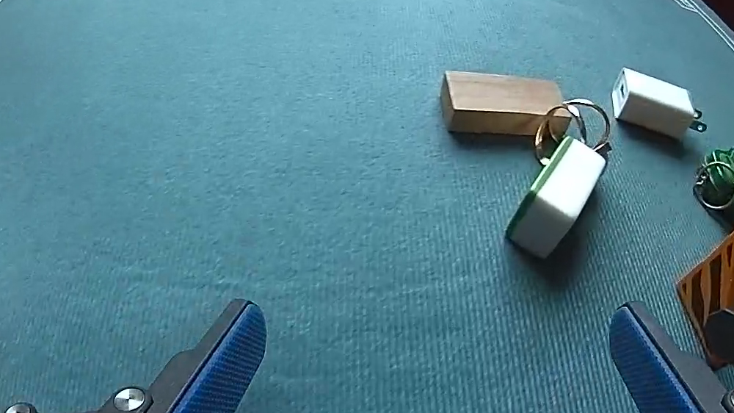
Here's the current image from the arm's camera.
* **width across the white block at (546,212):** 1.9 cm.
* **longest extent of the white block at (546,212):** 4.6 cm.
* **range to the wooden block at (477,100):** 19.8 cm.
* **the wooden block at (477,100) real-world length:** 5.2 cm.
